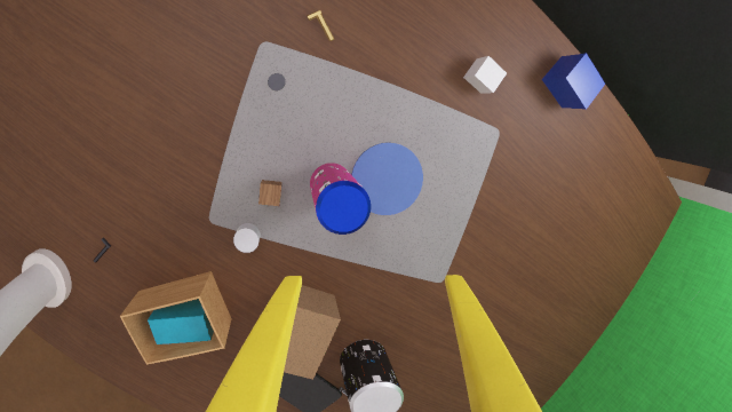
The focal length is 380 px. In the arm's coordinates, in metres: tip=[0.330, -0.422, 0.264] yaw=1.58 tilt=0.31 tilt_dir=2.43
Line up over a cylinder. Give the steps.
Cylinder: pixel (247, 237)
Spot straight below the gripper: (329, 188)
Error right in the image ≈ -0.096 m
Error up in the image ≈ -0.078 m
Image right, in the arm's axes = (cos(yaw), sin(yaw)) = (cos(1.58), sin(1.58)) = (-0.009, 1.000)
Image up, in the arm's axes = (-sin(yaw), cos(yaw)) = (-1.000, -0.009)
Move = error right × image right + error up × image up = -0.096 × (-0.009, 1.000) + (-0.078) × (-1.000, -0.009) = (0.079, -0.095) m
Goal = tip + move = (0.330, -0.422) + (0.079, -0.095) = (0.409, -0.517) m
Distance to move = √(0.079² + (-0.095)²) = 0.124 m
Lined up already (within 0.02 m)? 0.124 ≥ 0.02, so no
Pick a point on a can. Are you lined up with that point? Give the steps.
Can: pixel (339, 199)
Spot straight below the gripper: (329, 188)
Error right in the image ≈ 0.009 m
Error up in the image ≈ -0.010 m
Image right, in the arm's axes = (cos(yaw), sin(yaw)) = (cos(1.58), sin(1.58)) = (-0.009, 1.000)
Image up, in the arm's axes = (-sin(yaw), cos(yaw)) = (-1.000, -0.009)
Move = error right × image right + error up × image up = 0.009 × (-0.009, 1.000) + (-0.010) × (-1.000, -0.009) = (0.010, 0.009) m
Goal = tip + move = (0.330, -0.422) + (0.010, 0.009) = (0.340, -0.413) m
Distance to move = √(0.010² + 0.009²) = 0.013 m
Lined up (within 0.02 m)? 0.013 < 0.02, so yes
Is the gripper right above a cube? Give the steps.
Cube: pixel (485, 74)
Spot straight below the gripper: (329, 188)
Error right in the image ≈ 0.212 m
Error up in the image ≈ 0.121 m
Image right, in the arm's axes = (cos(yaw), sin(yaw)) = (cos(1.58), sin(1.58)) = (-0.009, 1.000)
Image up, in the arm's axes = (-sin(yaw), cos(yaw)) = (-1.000, -0.009)
Move = error right × image right + error up × image up = 0.212 × (-0.009, 1.000) + 0.121 × (-1.000, -0.009) = (-0.123, 0.211) m
Goal = tip + move = (0.330, -0.422) + (-0.123, 0.211) = (0.207, -0.211) m
Distance to move = √((-0.123)² + 0.211²) = 0.244 m
Lined up (within 0.02 m)? 0.244 ≥ 0.02, so no
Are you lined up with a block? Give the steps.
Block: pixel (270, 192)
Spot straight below the gripper: (329, 188)
Error right in the image ≈ -0.062 m
Error up in the image ≈ -0.022 m
Image right, in the arm's axes = (cos(yaw), sin(yaw)) = (cos(1.58), sin(1.58)) = (-0.009, 1.000)
Image up, in the arm's axes = (-sin(yaw), cos(yaw)) = (-1.000, -0.009)
Move = error right × image right + error up × image up = -0.062 × (-0.009, 1.000) + (-0.022) × (-1.000, -0.009) = (0.023, -0.062) m
Goal = tip + move = (0.330, -0.422) + (0.023, -0.062) = (0.353, -0.484) m
Distance to move = √(0.023² + (-0.062)²) = 0.066 m
Lined up (within 0.02 m)? 0.066 ≥ 0.02, so no
